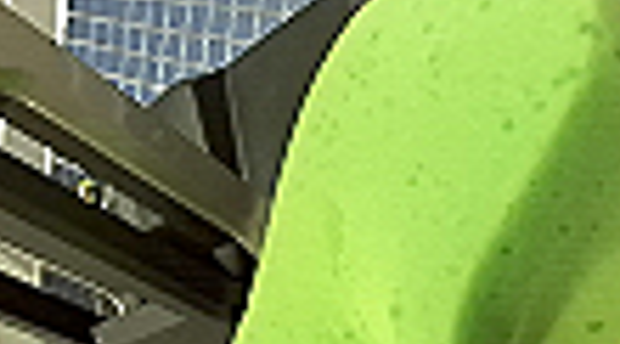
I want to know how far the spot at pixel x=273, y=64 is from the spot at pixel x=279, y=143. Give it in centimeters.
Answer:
8.8 centimeters
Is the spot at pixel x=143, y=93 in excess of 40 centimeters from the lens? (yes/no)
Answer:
yes
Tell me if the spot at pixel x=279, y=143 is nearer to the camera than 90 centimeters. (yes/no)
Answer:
yes
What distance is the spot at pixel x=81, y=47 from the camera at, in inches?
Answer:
41.8 inches
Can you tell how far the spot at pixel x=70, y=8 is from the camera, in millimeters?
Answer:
1074 millimeters
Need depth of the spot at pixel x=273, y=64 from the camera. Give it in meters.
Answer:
0.507 meters
